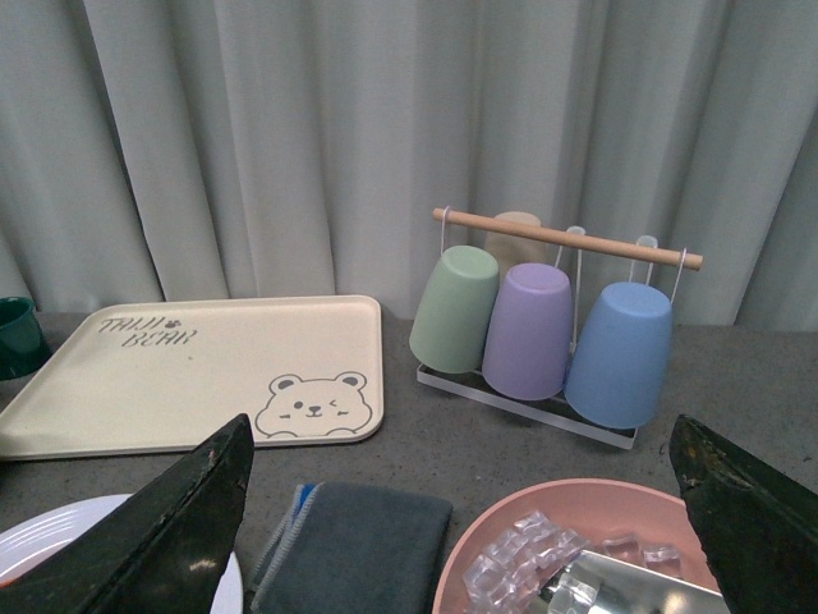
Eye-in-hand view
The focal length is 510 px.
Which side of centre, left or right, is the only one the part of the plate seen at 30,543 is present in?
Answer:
Left
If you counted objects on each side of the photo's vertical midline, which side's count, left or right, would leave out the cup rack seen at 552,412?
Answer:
Left
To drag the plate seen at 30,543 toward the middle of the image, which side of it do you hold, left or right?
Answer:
Right
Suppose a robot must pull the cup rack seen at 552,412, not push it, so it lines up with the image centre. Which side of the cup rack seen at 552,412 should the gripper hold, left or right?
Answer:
Left
